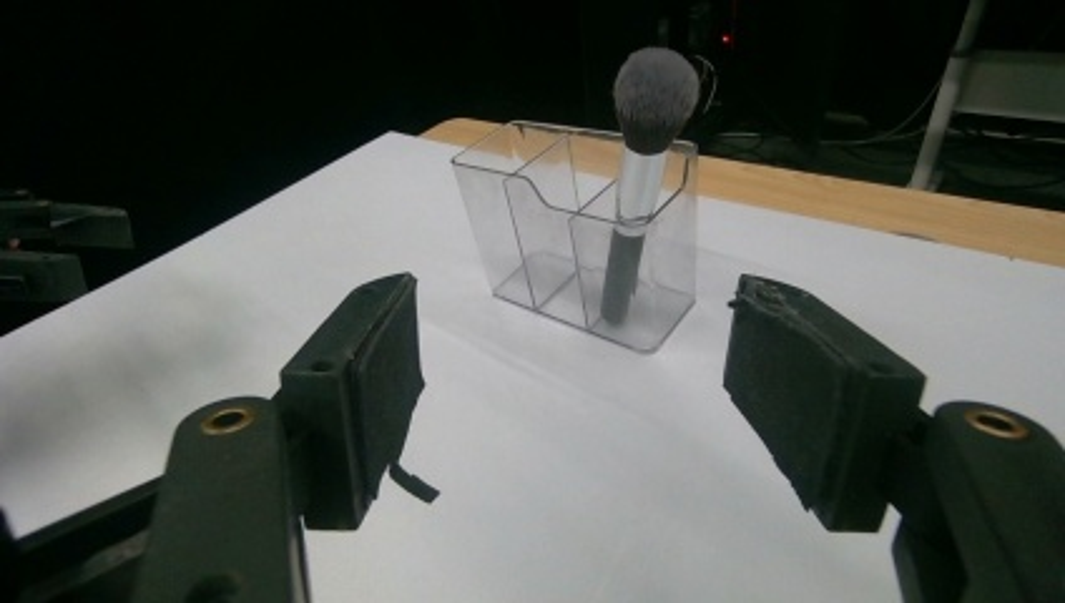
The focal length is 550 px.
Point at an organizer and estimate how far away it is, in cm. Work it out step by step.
Position in the image: (538, 169)
Edge pixels: (562, 320), (586, 131)
Size in pixels = sqrt((586 - 562)^2 + (320 - 131)^2) = 191 px
True size ≈ 11.2 cm
Distance from the camera = focal length * true size / size in pixels = 550 * 11.2 / 191 = 32.3 cm
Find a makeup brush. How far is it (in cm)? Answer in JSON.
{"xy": [656, 84], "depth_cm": 19.7}
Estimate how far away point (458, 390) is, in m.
0.32
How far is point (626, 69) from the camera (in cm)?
20.4
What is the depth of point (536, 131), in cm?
33.3
